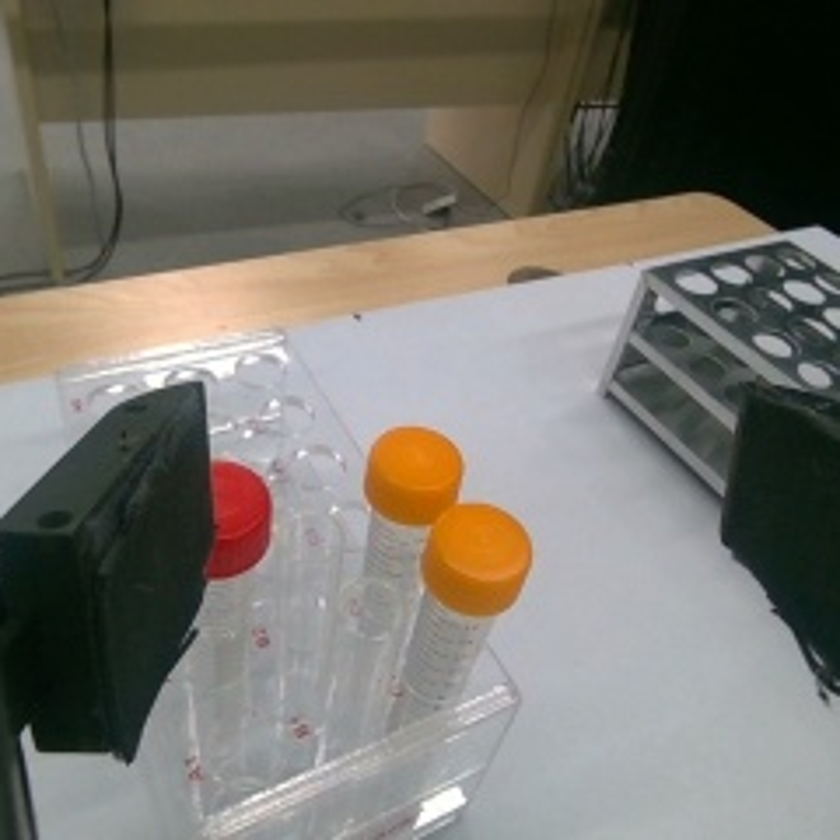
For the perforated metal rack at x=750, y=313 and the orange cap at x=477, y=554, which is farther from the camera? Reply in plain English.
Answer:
Of the pair the perforated metal rack at x=750, y=313 and the orange cap at x=477, y=554, the one farther out is the perforated metal rack.
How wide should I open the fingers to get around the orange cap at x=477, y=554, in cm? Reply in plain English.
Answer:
Measured across, the orange cap at x=477, y=554 comes to 2.0 cm.
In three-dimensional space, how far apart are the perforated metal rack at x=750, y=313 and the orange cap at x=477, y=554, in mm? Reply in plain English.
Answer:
The perforated metal rack at x=750, y=313 and the orange cap at x=477, y=554 are 237 mm apart.
